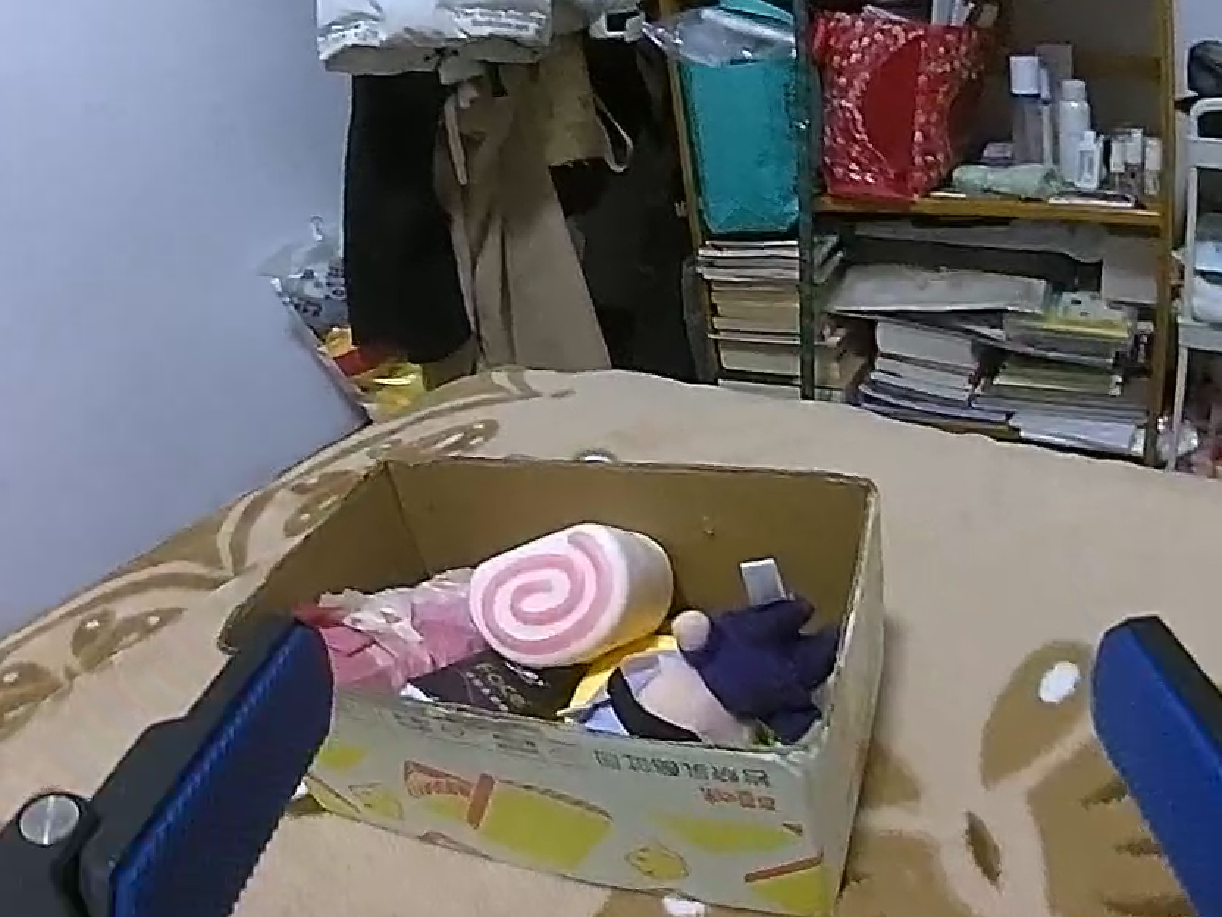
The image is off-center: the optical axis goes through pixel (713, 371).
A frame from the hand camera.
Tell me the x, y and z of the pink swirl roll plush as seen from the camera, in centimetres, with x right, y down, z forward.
(-5.7, 9.5, 35.8)
